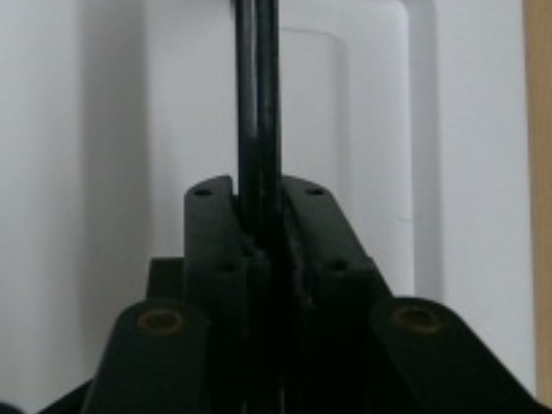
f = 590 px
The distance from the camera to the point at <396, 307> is 7.6 cm.
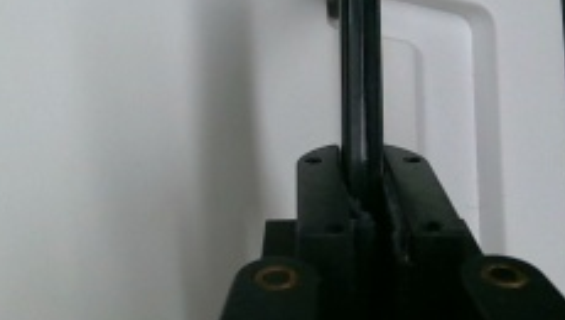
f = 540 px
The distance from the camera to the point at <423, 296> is 7.6 cm.
